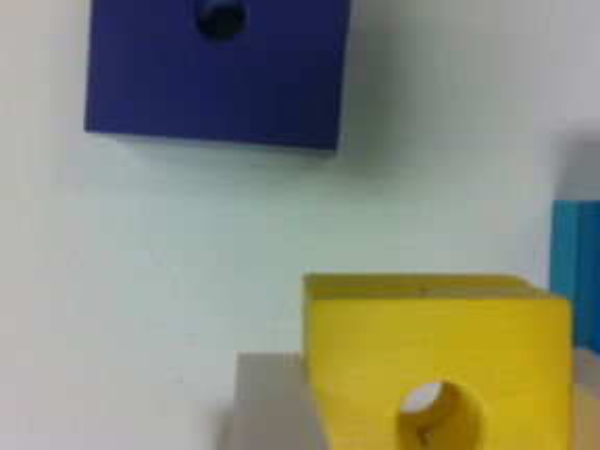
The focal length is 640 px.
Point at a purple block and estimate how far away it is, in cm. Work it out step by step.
Location: (219, 44)
Edge pixels: (92, 33), (343, 50)
Apparent size = sqrt((343 - 92)^2 + (50 - 33)^2) = 252 px
Real size ≈ 7.8 cm
Distance from the camera = focal length * real size / apparent size = 640 * 7.8 / 252 = 19.8 cm
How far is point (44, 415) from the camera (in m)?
0.230
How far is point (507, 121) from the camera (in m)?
0.229
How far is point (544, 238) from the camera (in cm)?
23.1
